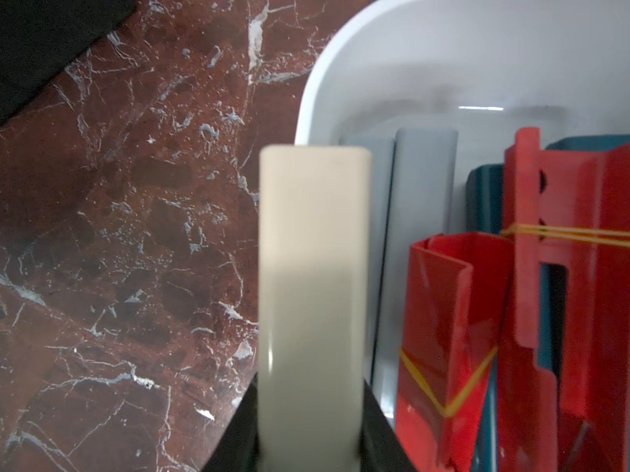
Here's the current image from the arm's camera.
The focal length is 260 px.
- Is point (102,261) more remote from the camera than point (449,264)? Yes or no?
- Yes
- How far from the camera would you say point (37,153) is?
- 21.9 centimetres
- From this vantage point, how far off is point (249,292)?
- 17.8 centimetres
